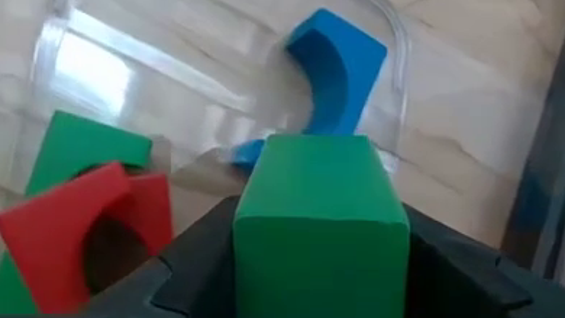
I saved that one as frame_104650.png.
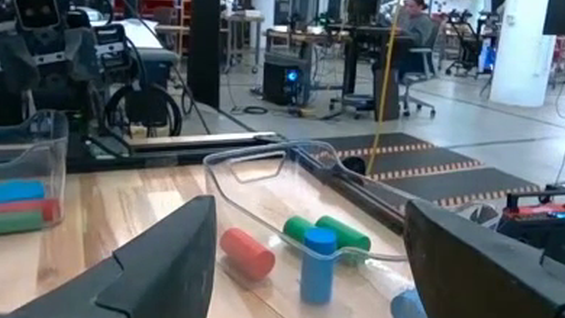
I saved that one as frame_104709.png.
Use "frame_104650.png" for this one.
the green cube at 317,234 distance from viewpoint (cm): 8.0
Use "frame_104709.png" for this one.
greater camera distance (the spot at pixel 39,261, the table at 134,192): table at 134,192
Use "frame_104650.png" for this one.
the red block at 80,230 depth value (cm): 12.4
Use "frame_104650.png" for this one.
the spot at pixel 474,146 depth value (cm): 22.2
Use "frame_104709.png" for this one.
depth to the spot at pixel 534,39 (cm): 541.9
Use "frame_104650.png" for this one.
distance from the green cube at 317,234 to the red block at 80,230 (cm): 7.4
